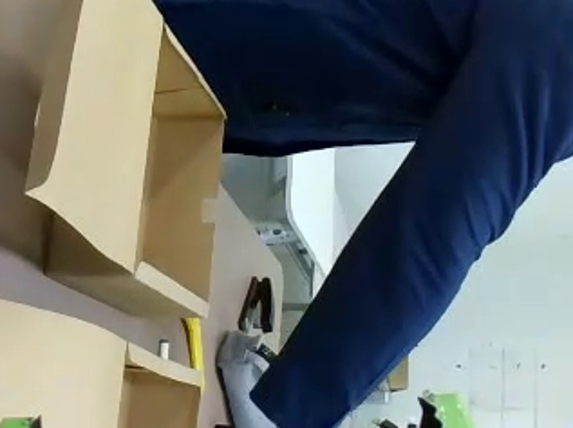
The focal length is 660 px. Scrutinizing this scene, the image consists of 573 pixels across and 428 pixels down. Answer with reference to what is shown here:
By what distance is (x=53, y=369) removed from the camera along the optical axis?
0.40 metres

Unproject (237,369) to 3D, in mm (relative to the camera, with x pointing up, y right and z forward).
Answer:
(-232, -71, 959)

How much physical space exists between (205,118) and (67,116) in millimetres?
381

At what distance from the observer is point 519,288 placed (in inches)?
142.73

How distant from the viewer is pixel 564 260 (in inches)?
142.28

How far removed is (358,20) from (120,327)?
429mm

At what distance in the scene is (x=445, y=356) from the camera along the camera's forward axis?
3589 mm

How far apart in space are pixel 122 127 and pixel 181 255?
0.25 metres

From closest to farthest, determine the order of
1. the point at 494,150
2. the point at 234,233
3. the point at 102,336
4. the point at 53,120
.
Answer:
the point at 53,120 < the point at 102,336 < the point at 494,150 < the point at 234,233

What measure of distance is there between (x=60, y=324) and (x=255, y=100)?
475 mm

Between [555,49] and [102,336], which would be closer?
[102,336]

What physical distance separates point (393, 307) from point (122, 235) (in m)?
0.29

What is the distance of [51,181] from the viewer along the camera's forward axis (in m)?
0.35

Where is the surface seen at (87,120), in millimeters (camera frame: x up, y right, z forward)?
(62, -128, 409)

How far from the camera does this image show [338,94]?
781 mm

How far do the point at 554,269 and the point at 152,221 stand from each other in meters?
3.37

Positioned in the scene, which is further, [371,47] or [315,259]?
[315,259]

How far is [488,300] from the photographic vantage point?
364.6cm

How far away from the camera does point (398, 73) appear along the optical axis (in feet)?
2.45

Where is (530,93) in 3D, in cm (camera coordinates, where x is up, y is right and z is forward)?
(12.8, 25.7, 65.1)

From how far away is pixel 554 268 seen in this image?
11.855 ft

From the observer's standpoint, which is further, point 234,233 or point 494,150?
point 234,233

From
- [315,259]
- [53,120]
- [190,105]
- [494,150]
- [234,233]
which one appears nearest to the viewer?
[53,120]
